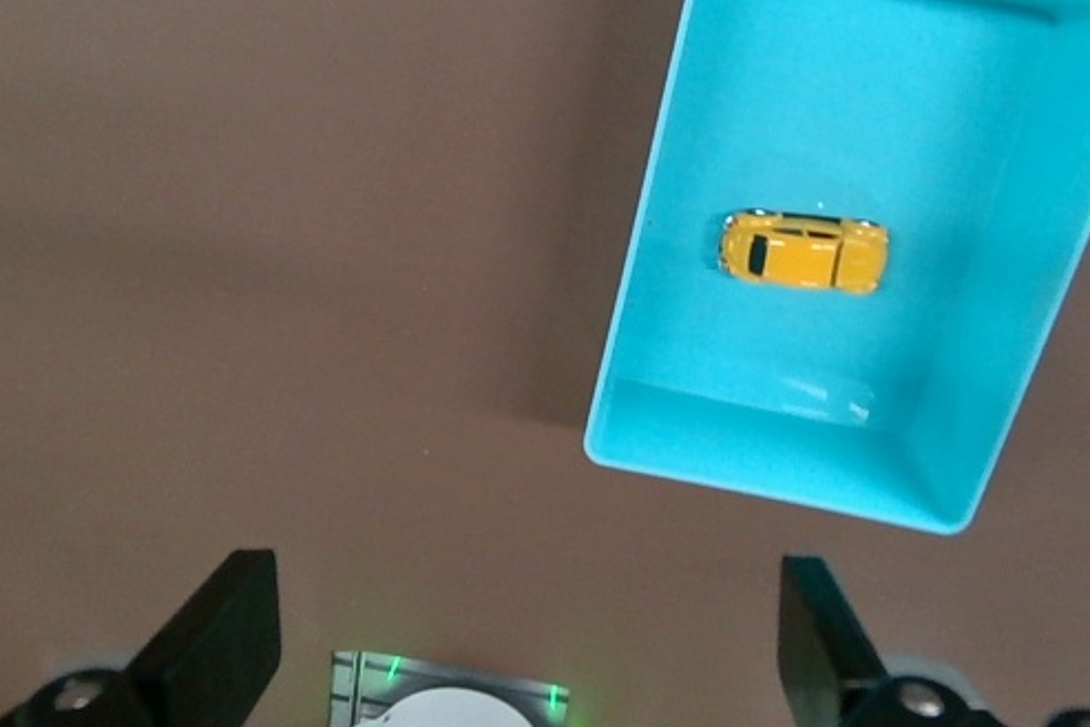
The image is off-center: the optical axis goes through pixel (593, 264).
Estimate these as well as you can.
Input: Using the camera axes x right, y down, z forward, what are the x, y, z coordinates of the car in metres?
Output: [0.130, -0.007, 0.531]
